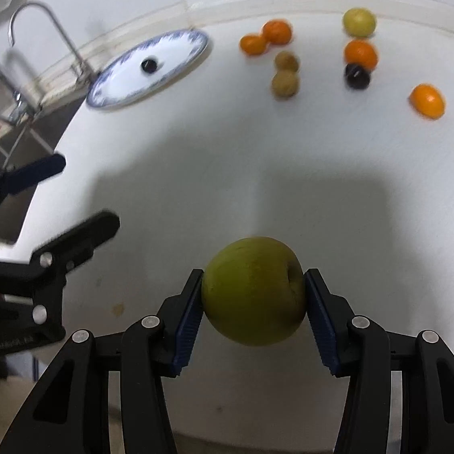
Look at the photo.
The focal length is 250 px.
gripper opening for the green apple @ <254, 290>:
4.4cm.
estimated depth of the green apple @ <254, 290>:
8.9cm.
